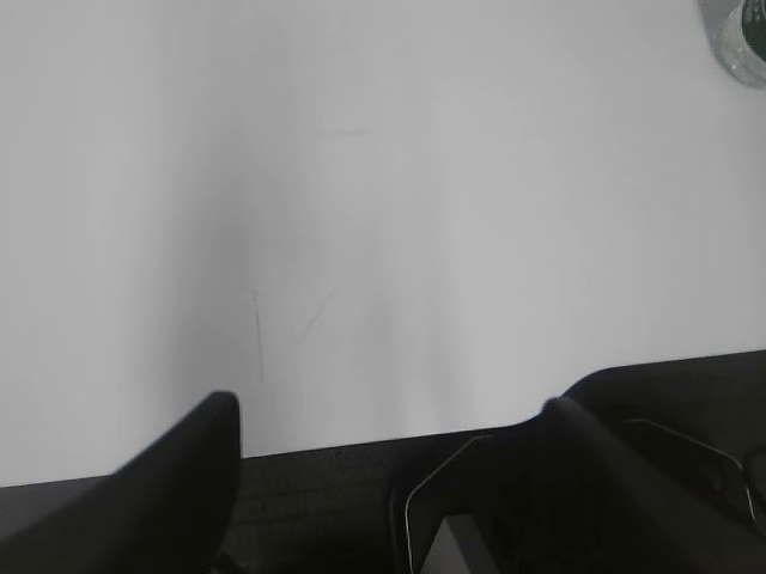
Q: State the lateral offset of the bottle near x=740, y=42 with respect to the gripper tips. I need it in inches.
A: right 8.2
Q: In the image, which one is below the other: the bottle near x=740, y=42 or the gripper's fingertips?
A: the gripper's fingertips
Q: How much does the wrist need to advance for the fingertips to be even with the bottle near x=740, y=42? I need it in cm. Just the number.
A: 27.7
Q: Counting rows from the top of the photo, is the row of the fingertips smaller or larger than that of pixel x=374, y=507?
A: smaller
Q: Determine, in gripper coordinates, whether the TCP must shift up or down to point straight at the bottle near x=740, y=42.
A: up
